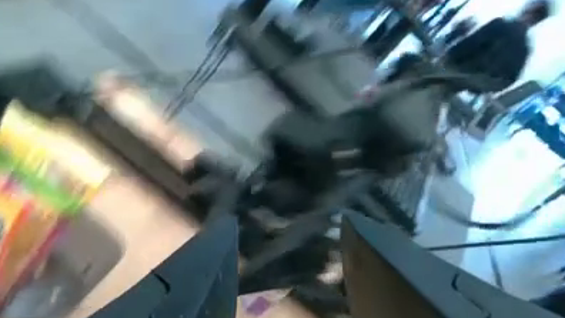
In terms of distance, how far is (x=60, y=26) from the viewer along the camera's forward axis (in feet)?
7.588

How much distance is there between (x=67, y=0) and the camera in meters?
2.501

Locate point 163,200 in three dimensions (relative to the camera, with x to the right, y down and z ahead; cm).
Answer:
(-18.6, 6.4, 70.7)

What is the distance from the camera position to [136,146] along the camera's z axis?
73.1cm

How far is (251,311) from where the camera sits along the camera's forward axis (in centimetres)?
63.8

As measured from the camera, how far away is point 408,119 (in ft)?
1.223

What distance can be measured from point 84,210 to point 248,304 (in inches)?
10.27

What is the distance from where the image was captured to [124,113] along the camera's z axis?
775mm

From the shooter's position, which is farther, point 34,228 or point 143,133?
point 143,133

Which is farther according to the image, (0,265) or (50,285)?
(50,285)

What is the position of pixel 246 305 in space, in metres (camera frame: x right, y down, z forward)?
(-0.051, 0.201, 0.637)

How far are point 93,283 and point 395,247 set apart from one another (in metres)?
0.497

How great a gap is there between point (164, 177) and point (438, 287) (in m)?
0.683

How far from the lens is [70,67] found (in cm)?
214.1

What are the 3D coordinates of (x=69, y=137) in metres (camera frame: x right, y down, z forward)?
(-0.318, -0.032, 0.661)

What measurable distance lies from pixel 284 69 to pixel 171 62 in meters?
1.906

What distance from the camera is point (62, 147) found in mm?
477

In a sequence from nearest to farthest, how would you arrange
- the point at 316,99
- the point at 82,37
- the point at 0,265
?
1. the point at 0,265
2. the point at 316,99
3. the point at 82,37

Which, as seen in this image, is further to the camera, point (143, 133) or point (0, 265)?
point (143, 133)

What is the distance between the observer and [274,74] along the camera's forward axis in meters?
1.007

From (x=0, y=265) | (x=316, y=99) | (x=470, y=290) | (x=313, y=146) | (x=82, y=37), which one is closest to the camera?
(x=470, y=290)

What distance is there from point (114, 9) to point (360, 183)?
2.780 m

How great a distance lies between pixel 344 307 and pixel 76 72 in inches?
74.73
